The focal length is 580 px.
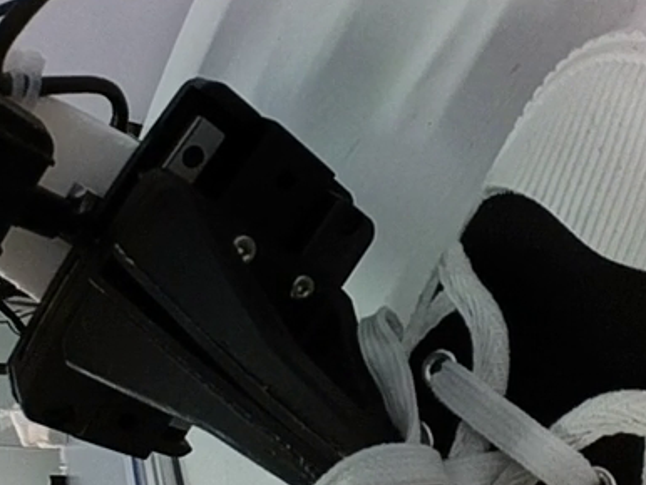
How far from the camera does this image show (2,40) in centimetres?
10.0

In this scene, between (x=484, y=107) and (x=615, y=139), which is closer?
(x=615, y=139)

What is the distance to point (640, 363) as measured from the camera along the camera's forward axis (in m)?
0.082

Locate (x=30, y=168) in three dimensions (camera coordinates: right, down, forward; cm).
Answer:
(-5.9, -1.5, 10.6)

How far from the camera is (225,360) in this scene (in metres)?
0.108

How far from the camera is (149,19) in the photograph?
570mm

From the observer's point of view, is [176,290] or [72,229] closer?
[176,290]

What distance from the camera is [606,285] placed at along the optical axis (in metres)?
0.090

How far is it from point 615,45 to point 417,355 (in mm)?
74

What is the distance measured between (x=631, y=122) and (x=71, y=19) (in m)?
0.597

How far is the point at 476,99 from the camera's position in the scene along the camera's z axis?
18.2 cm

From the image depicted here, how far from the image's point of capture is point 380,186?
0.222 m

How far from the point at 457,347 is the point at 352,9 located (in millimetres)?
205

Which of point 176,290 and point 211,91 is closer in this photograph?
point 176,290

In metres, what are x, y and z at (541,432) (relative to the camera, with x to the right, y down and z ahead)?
(0.037, 0.033, 0.090)

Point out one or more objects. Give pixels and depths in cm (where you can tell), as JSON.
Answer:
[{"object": "shoe", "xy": [635, 330], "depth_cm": 8.4}, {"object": "knotted lace", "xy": [425, 474]}]

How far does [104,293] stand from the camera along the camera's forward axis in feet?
0.410
